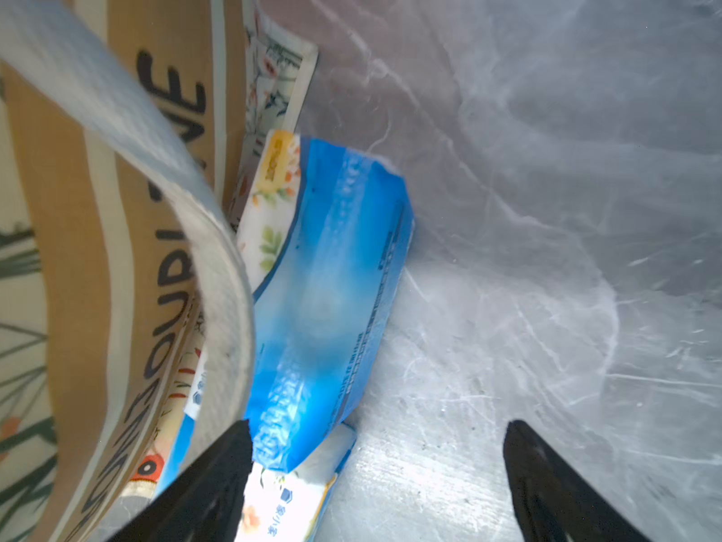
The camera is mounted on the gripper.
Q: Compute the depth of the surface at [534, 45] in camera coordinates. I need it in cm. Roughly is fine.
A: around 19cm
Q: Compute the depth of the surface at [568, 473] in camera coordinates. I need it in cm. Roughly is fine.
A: around 7cm
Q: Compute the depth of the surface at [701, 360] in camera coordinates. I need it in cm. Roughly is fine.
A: around 16cm
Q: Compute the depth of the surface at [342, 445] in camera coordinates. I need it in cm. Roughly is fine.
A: around 19cm
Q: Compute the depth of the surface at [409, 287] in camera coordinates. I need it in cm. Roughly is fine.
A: around 21cm
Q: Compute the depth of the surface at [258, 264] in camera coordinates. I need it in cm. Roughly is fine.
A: around 14cm
